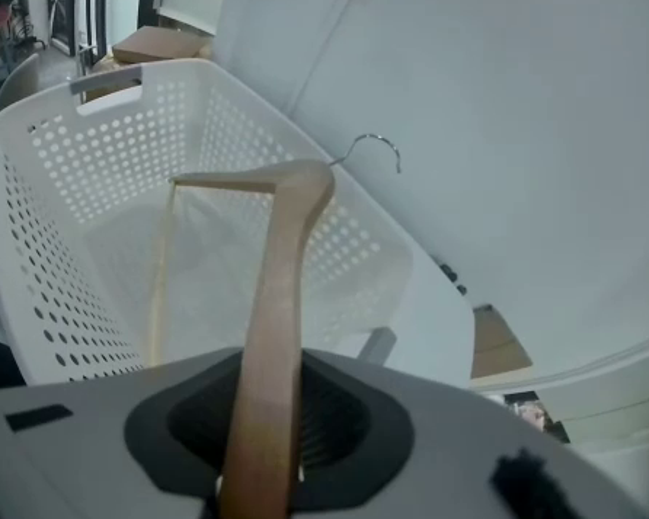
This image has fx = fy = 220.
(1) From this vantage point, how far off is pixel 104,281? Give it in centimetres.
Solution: around 21.2 cm
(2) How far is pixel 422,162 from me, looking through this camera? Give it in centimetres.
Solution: around 60.7 cm
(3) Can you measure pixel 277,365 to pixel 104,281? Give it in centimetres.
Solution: around 30.5 cm
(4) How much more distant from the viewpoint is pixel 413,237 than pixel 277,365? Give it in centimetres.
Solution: around 69.9 cm
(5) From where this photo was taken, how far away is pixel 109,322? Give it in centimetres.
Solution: around 18.2 cm
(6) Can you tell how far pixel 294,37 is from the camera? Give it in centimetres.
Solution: around 45.9 cm
